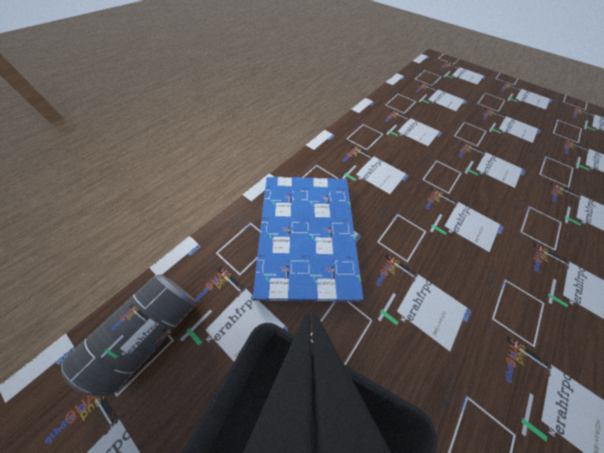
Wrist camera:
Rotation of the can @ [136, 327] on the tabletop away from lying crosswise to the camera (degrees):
55 deg
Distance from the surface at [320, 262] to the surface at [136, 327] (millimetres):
241 millimetres
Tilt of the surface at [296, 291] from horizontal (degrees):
0 deg
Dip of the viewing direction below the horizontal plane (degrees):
59 deg
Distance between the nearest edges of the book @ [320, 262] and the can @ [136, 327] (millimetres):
76 millimetres
